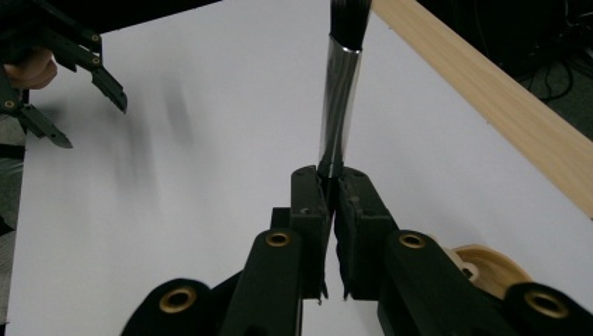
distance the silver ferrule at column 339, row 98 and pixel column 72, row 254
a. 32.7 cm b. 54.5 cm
a
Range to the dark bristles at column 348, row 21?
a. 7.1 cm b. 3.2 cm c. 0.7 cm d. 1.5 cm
a
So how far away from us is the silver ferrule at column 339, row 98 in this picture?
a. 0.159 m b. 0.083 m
b
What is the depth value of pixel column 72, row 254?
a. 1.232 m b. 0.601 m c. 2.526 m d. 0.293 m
d
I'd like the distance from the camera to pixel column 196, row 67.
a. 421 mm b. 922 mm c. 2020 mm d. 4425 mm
a
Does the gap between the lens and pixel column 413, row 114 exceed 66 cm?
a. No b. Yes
a
